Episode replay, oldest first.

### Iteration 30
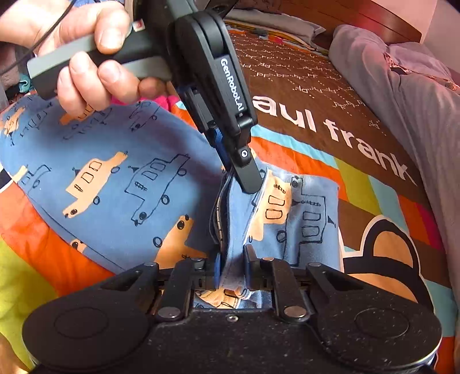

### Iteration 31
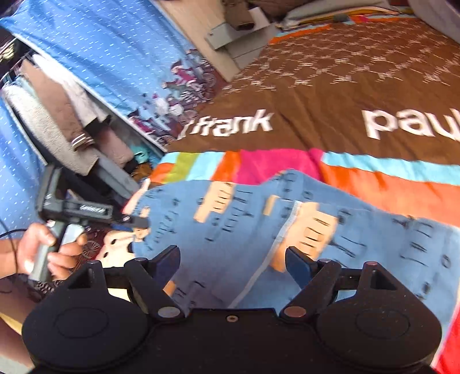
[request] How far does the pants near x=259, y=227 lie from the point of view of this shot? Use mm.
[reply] 233mm
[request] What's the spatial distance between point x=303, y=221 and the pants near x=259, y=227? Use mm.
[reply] 53mm
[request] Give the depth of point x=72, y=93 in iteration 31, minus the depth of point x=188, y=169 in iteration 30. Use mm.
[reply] 349mm
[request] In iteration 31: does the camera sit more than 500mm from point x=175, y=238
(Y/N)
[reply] N
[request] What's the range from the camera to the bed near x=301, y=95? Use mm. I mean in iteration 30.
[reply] 417mm
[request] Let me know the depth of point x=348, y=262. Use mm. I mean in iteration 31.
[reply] 159mm
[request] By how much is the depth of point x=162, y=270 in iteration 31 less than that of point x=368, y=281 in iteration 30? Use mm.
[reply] 80mm
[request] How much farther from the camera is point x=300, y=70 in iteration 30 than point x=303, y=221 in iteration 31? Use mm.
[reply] 352mm
